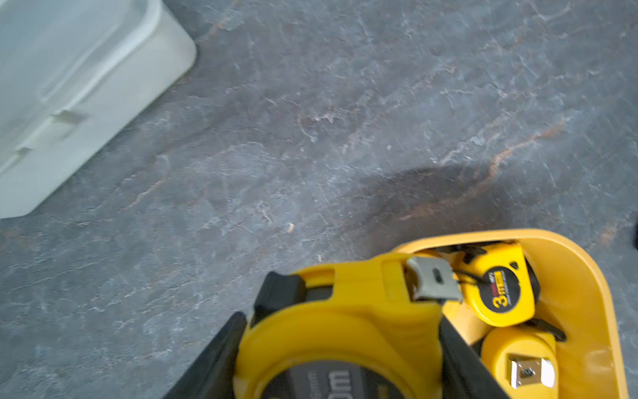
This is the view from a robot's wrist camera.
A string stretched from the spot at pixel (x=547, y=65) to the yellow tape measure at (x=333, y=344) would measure 304 mm.
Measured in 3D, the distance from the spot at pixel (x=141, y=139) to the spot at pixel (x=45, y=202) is 119 mm.
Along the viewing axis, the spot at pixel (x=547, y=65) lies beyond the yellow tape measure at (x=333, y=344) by 162 mm.
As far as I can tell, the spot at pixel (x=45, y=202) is 295 mm from the camera.
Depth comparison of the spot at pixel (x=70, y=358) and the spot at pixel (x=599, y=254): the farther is the spot at pixel (x=70, y=358).
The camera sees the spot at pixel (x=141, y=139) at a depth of 281 mm.
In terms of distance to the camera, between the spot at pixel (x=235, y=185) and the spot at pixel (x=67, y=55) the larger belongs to the spot at pixel (x=235, y=185).
